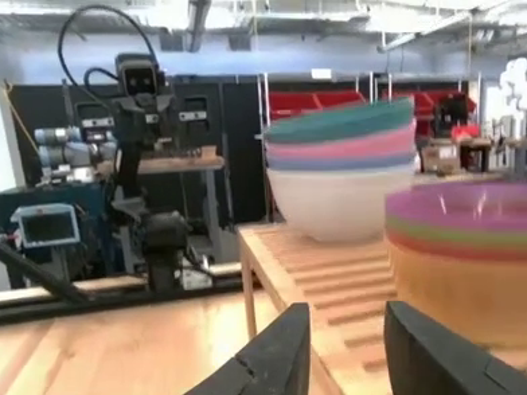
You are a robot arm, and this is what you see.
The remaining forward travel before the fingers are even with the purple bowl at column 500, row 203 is 16.9 cm.
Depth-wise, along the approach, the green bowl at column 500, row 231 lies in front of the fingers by 9.1 cm.
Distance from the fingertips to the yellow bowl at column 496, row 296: 12.9 cm.
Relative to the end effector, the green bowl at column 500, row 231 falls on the right.
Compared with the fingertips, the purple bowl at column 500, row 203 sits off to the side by 11.3 cm right.
